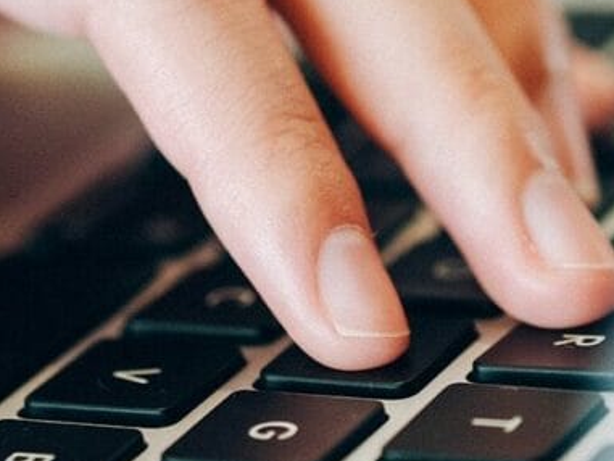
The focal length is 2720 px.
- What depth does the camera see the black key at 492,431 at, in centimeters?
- Depth: 22.6 centimetres.
